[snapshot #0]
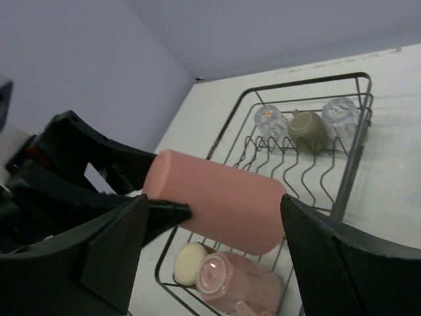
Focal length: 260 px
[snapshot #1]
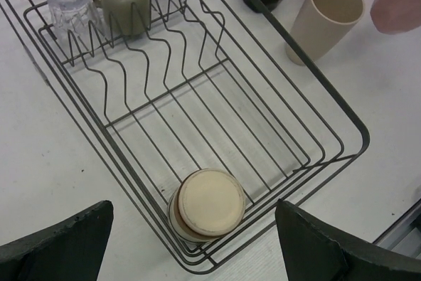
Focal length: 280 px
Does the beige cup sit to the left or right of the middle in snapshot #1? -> Left
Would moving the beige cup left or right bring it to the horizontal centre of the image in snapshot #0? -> Left
